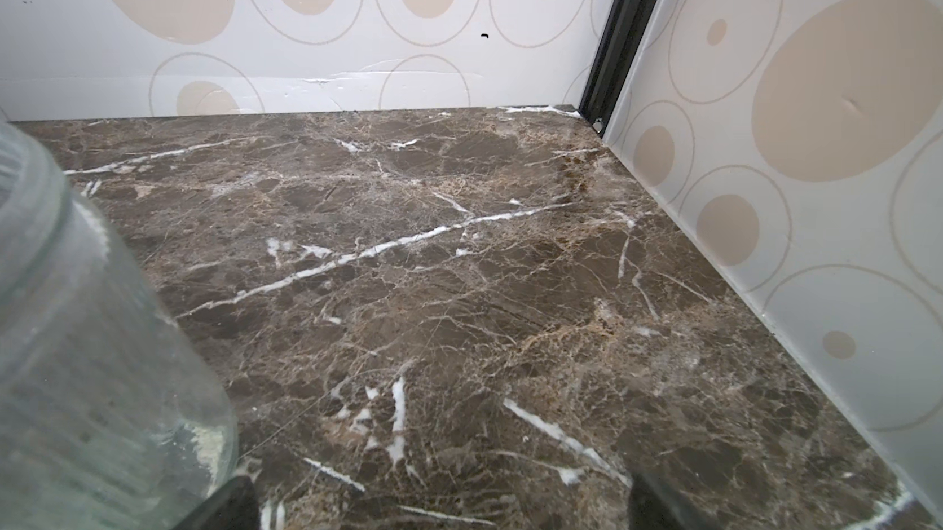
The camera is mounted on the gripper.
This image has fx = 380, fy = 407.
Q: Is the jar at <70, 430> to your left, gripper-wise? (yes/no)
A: yes
